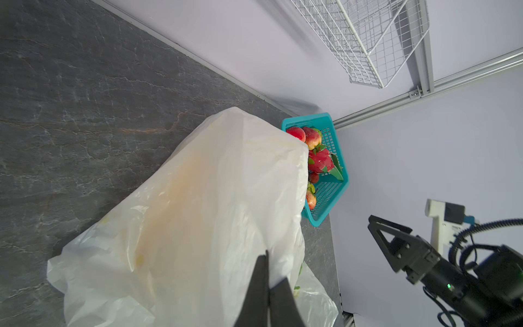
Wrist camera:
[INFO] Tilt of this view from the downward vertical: 48°
